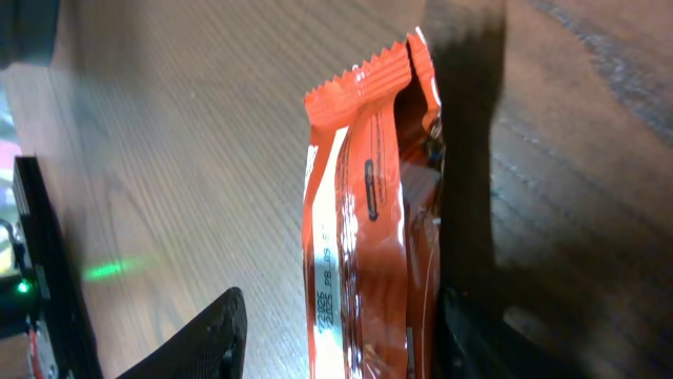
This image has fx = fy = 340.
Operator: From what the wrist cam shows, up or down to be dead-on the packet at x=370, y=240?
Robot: Up.
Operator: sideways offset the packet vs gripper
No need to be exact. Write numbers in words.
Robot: Right: one centimetre.
